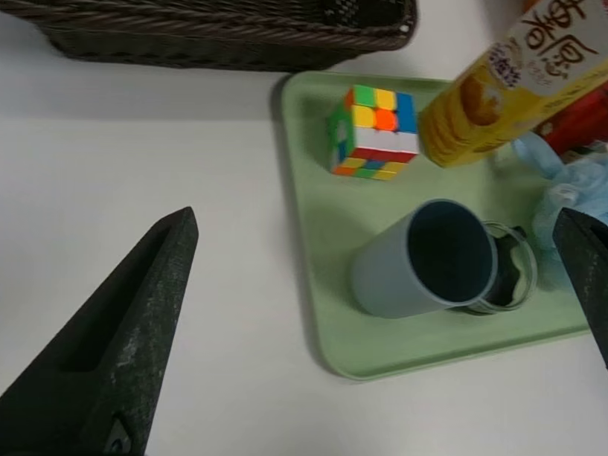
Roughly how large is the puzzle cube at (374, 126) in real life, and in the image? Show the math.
Physical size ≈ 7.6 cm
Edge pixels: (368, 178), (379, 89)
Size in the image = √((379 - 368)² + (178 - 89)²) = 90 px
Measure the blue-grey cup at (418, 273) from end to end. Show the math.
Physical size ≈ 11.1 cm
Edge pixels: (366, 311), (484, 226)
Size in the image = √((484 - 366)² + (311 - 226)²) = 145 px
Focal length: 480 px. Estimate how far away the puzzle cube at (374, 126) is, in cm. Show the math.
Depth = focal length × physical size / size in the image = 480 × 7.6 / 90 = 40.5 cm
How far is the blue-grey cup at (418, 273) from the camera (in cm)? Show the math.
Depth = focal length × physical size / size in the image = 480 × 11.1 / 145 = 36.7 cm
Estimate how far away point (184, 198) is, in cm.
36.8
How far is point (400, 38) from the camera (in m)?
0.373
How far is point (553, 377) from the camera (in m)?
0.447
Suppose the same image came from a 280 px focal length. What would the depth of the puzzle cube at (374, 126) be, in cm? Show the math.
Depth = focal length × physical size / size in the image = 280 × 7.6 / 90 = 23.6 cm
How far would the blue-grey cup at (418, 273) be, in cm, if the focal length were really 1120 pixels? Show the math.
Depth = focal length × physical size / size in the image = 1120 × 11.1 / 145 = 85.7 cm
